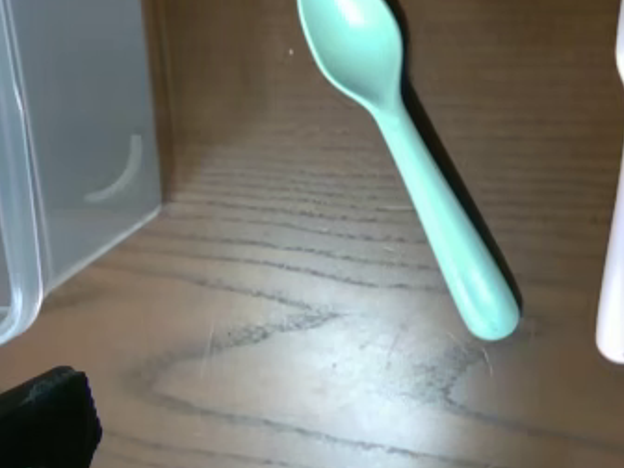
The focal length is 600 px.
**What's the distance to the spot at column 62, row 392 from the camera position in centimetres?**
9.3 cm.

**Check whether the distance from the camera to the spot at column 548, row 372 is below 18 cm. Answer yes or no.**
No.

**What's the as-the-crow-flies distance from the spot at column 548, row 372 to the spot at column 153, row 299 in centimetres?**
17.5 cm.

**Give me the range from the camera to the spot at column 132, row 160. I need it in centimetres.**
25.0 cm.

